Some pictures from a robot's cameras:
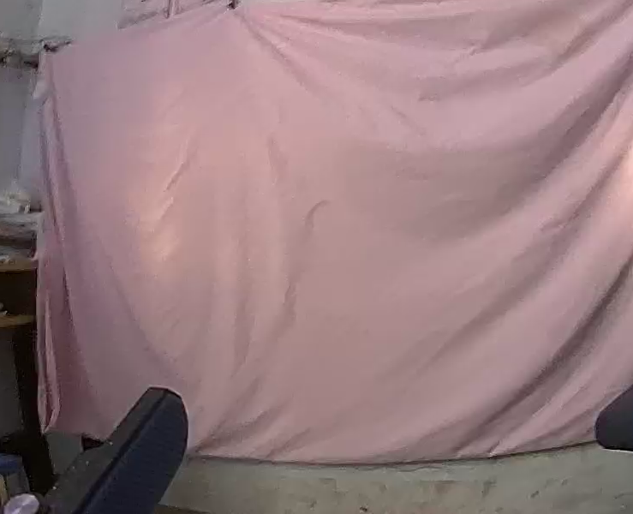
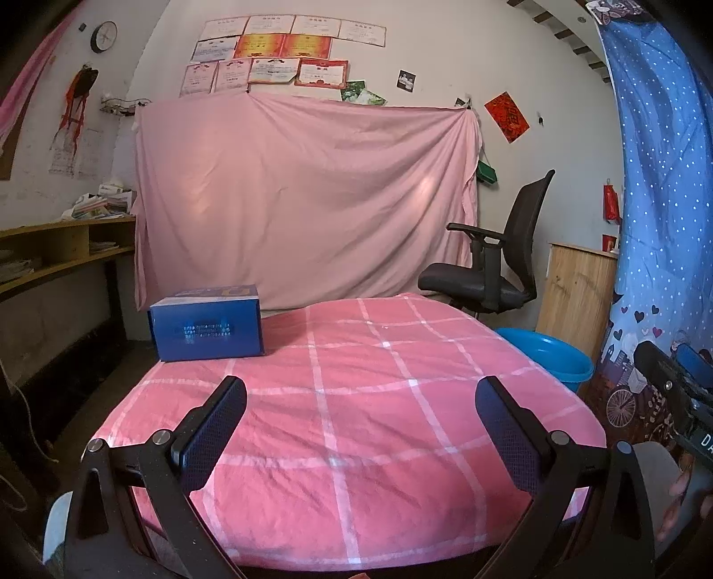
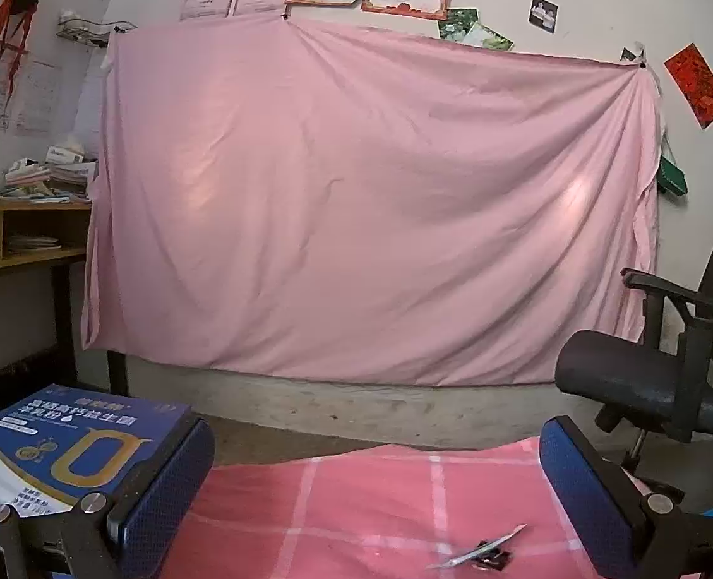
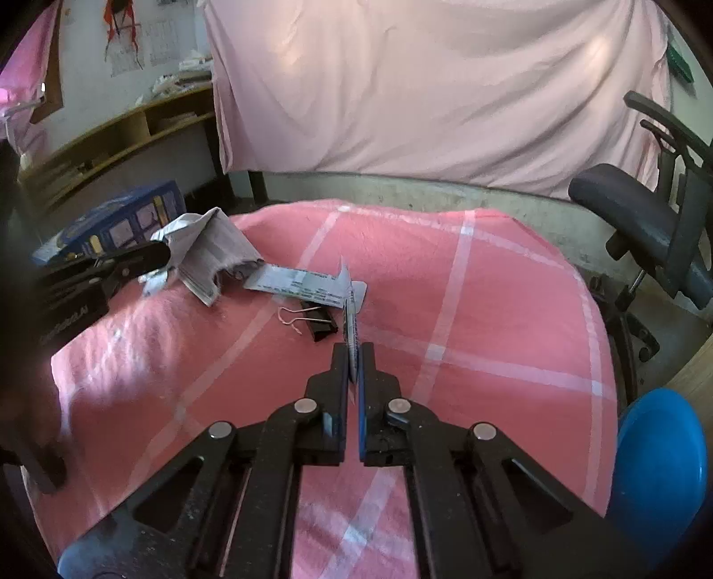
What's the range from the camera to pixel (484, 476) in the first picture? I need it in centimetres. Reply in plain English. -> It's roughly 109.7 cm from the lens.
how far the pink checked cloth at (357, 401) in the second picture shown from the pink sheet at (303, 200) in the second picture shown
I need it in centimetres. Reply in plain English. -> Around 115.9 cm.
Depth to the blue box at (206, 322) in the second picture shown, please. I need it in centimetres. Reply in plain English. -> The blue box at (206, 322) in the second picture shown sits about 28.6 cm away.
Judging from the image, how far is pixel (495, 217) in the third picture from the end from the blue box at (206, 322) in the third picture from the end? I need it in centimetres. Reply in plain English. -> 169.1 cm or so.
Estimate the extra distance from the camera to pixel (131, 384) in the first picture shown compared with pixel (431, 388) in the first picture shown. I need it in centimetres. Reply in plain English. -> I'd say 19.5 cm.
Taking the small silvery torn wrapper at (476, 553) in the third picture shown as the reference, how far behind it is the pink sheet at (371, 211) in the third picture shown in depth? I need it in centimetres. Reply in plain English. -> About 87.6 cm.
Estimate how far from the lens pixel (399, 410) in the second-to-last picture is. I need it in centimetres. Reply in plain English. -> 120.3 cm.
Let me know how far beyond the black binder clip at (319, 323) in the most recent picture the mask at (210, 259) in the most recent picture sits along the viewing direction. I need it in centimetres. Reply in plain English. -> Something like 2.4 cm.
